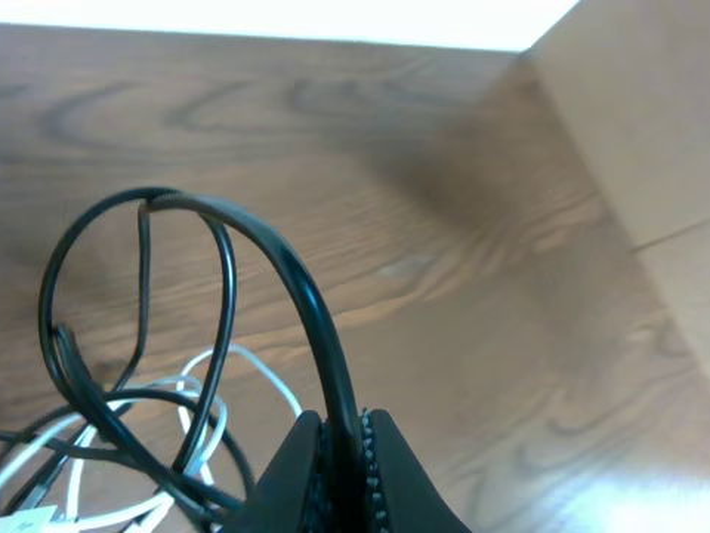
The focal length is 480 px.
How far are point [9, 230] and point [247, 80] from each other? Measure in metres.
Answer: around 0.278 meters
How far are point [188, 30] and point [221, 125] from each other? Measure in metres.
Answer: around 0.117 meters
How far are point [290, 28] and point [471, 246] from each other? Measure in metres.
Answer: around 0.339 meters
